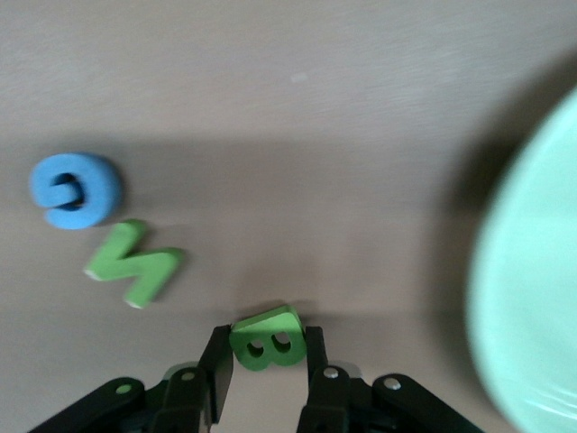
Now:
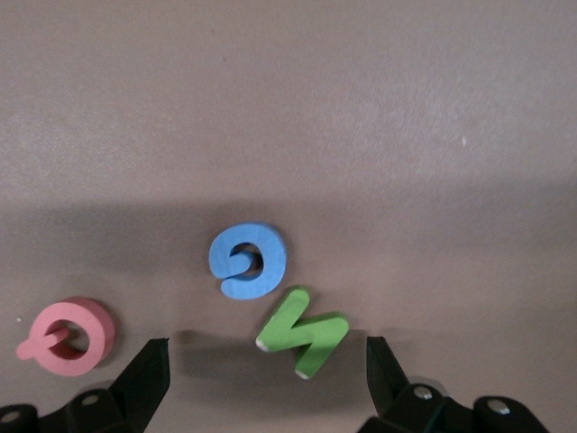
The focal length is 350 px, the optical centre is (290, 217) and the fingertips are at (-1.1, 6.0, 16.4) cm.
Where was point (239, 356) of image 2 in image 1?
[72, 283]
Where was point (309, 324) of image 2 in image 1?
[136, 257]
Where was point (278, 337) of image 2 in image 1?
[106, 267]
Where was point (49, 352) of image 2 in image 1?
out of view
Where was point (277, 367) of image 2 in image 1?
[113, 296]
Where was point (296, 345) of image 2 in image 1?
[124, 275]
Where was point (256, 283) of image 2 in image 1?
[79, 214]
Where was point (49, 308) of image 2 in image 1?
out of view
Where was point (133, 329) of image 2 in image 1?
out of view
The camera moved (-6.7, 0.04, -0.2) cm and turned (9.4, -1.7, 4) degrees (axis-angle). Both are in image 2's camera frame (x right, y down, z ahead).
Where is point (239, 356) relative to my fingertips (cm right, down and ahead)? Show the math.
Match in image 1: (72, 283)
Lens distortion: small
Corrected for the turn = (72, 283) rotated by (-9.4, 1.7, -4) degrees = (83, 359)
Disparity in x = 83 - 239 = -156 px
Pixels from centre = 83 - 290 = -207 px
Depth = (focal length * move right - pixels from centre * move ahead) / disparity = (350 * (-6.7) - (-207) * (-0.2)) / (-156) = (-2345 - 41.4) / (-156) = -2386.4 / (-156) = 15.3 cm
Right of the camera = (x - centre x) * depth / focal length = (239 - 290) * 15.3 / 350 = -2.2 cm
Down from the camera = (y - centre y) * depth / focal length = (356 - 217) * 15.3 / 350 = 6.1 cm
Offset = (right, down, depth) - fingertips = (-2.2, 6.1, 15.3) - (-1.1, 6.0, 16.4) = (-1.1, 0.1, -1.1) cm
Is that point where the fingertips would close? yes
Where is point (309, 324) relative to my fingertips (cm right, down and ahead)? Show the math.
Match in image 1: (136, 257)
Lens distortion: small
Corrected for the turn = (136, 257) rotated by (-9.4, 1.7, -4) degrees = (148, 327)
Disparity in x = 148 - 309 = -161 px
Pixels from centre = 148 - 290 = -142 px
Depth = (focal length * move right - pixels from centre * move ahead) / disparity = (350 * (-6.7) - (-142) * (-0.2)) / (-161) = (-2345 - 28.4) / (-161) = -2373.4 / (-161) = 14.7 cm
Right of the camera = (x - centre x) * depth / focal length = (309 - 290) * 14.7 / 350 = 0.8 cm
Down from the camera = (y - centre y) * depth / focal length = (324 - 217) * 14.7 / 350 = 4.5 cm
Offset = (right, down, depth) - fingertips = (0.8, 4.5, 14.7) - (-1.1, 6.0, 16.4) = (1.9, -1.5, -1.7) cm
Is that point where the fingertips would close? maybe
